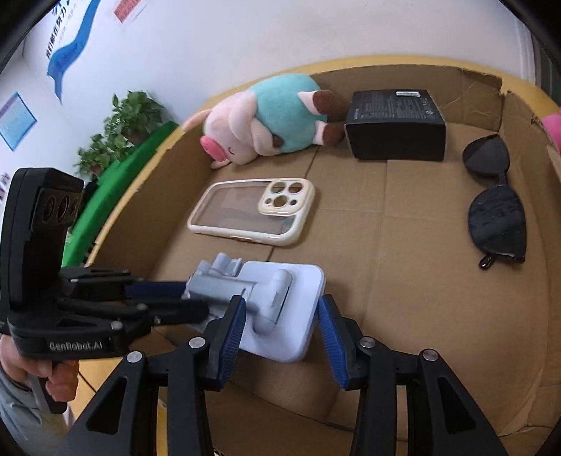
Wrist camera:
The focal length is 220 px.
Where along the depth axis is pixel (173, 87), counting from the camera?
A. 0.823 m
B. 0.395 m
Answer: A. 0.823 m
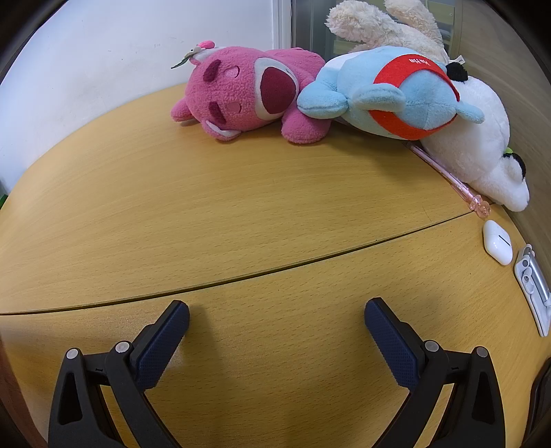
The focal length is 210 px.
Where along the depth axis is pixel (262, 82), counting from the camera?
A. 0.609 m
B. 0.264 m
C. 0.173 m
D. 0.401 m
Answer: C. 0.173 m
